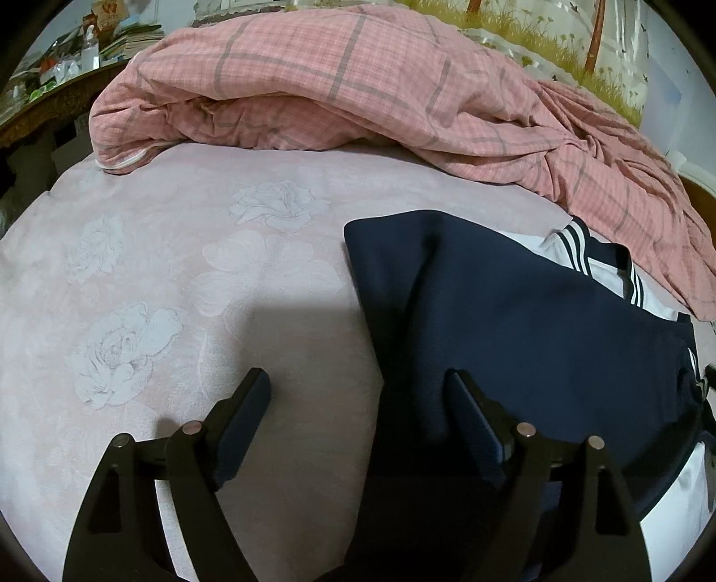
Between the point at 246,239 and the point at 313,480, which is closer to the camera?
the point at 313,480

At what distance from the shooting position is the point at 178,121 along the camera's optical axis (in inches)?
9.03

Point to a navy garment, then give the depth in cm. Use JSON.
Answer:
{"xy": [514, 323], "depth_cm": 12.3}

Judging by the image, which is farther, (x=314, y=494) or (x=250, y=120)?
(x=250, y=120)

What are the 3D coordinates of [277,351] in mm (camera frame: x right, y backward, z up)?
(-36, -121, -24)

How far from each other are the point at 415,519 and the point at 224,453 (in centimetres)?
6.9

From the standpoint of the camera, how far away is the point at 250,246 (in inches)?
6.47

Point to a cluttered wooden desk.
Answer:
(53, 85)

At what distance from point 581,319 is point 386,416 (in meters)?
0.13

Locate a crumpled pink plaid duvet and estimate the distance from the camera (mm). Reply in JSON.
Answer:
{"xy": [358, 90], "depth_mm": 201}

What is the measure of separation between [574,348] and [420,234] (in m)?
0.11

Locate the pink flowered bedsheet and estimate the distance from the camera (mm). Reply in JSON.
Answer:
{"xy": [178, 268], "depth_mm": 143}

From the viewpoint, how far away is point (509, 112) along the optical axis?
0.28 meters

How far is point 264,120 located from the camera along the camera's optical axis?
0.828 ft

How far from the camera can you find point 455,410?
0.305ft

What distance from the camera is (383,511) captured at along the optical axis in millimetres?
77

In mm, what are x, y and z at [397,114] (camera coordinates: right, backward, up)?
(40, -225, 180)

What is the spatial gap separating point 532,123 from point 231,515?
55.0 centimetres

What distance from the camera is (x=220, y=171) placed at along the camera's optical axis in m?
0.23

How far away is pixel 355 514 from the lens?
80 mm
